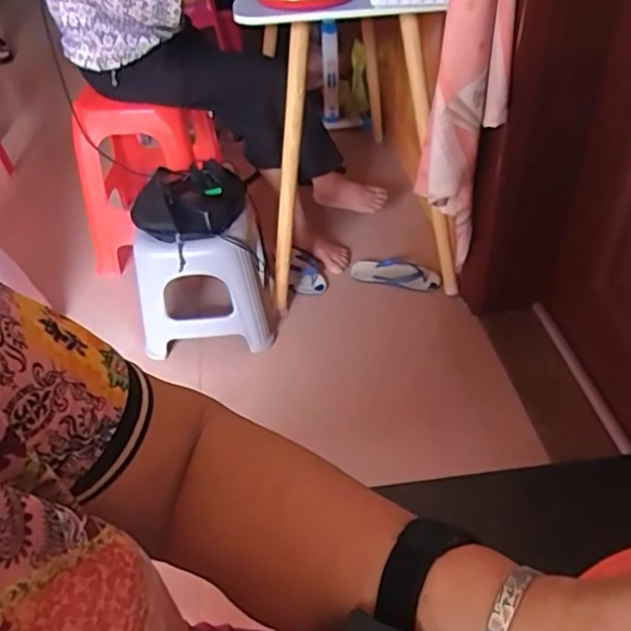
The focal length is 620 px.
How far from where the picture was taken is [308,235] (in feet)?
5.932

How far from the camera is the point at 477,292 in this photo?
1.737m

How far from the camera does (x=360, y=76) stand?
2375mm

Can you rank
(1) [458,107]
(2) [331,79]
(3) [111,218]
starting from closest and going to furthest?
(1) [458,107] → (3) [111,218] → (2) [331,79]

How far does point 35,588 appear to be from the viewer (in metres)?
0.236

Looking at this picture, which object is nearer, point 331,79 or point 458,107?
point 458,107

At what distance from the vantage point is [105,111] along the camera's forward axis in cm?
149.7

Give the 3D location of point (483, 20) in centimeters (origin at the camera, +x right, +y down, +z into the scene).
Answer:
(30.1, -52.8, 110.2)

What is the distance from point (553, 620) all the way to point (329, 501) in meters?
0.114

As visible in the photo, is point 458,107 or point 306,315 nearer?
point 458,107

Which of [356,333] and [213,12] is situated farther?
[213,12]

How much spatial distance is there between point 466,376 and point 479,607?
4.348 ft

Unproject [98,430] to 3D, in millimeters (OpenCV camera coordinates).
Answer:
(-101, 53, 295)

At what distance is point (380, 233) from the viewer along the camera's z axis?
84.04 inches

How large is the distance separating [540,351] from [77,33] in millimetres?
1317

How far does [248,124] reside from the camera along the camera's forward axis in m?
1.512

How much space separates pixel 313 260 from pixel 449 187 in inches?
22.63

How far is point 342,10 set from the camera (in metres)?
1.219

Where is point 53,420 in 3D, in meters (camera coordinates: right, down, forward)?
(-0.115, 0.046, 0.278)

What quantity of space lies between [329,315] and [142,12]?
85.1 centimetres

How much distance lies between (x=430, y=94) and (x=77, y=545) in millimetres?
1319

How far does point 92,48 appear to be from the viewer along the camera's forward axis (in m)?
1.385

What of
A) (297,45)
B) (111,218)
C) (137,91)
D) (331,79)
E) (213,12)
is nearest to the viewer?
(297,45)
